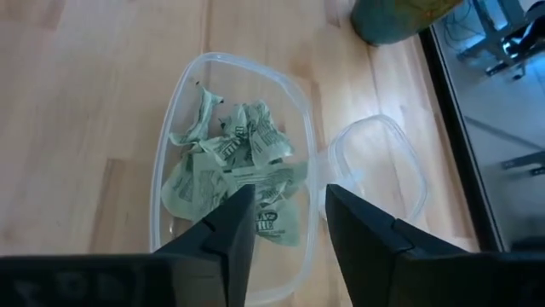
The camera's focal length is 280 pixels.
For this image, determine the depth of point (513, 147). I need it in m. around 2.523 m
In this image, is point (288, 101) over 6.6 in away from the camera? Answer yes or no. yes
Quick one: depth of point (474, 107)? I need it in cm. around 240.5 cm
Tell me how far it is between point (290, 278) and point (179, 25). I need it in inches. around 8.6 in
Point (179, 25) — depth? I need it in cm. around 22.8 cm
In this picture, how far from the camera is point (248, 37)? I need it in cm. around 26.3 cm
